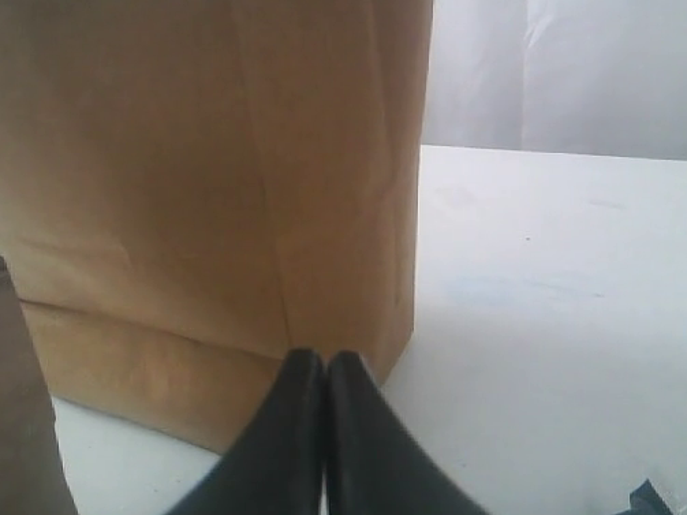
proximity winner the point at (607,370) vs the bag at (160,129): the bag at (160,129)
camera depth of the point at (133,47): 9.5 inches
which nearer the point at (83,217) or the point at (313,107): the point at (313,107)
